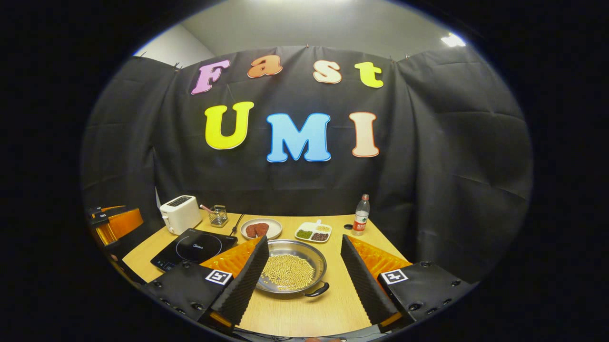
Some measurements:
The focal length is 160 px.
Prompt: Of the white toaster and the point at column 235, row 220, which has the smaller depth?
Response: white toaster

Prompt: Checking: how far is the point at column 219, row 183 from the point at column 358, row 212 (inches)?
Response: 31.7

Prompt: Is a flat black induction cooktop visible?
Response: Yep

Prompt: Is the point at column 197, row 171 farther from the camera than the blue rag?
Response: Not in frame

